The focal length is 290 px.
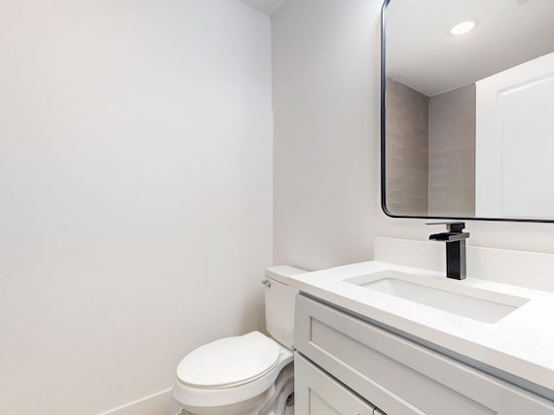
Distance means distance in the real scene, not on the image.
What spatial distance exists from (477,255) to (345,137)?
73 cm

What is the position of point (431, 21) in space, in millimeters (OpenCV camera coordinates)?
(562, -674, 1031)

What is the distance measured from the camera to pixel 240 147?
1733mm

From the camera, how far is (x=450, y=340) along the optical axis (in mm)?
499

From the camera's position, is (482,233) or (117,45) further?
(117,45)

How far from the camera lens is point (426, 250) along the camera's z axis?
3.26ft

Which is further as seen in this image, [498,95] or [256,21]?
[256,21]

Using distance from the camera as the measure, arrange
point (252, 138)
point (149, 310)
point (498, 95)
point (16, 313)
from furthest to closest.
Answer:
1. point (252, 138)
2. point (149, 310)
3. point (16, 313)
4. point (498, 95)

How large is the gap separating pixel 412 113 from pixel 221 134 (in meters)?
1.01

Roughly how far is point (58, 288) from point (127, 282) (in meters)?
0.26

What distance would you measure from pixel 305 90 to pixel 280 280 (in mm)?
1015

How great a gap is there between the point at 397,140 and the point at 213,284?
3.95 feet

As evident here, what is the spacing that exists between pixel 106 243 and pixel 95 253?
58mm

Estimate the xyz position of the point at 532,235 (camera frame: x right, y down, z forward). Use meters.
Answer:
(0.72, 0.08, 0.80)

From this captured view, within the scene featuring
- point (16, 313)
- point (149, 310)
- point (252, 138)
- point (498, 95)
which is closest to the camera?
point (498, 95)

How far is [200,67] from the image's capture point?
1.59 metres

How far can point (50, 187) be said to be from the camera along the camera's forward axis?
1.24m

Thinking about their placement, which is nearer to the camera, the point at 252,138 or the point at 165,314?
the point at 165,314

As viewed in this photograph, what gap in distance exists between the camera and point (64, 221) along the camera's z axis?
1.27m

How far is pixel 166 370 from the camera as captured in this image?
1.50 metres

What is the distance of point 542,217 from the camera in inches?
30.1

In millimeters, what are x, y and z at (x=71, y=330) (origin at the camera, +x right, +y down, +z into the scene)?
(-884, 533, 1286)

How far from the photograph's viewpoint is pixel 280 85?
5.79 ft
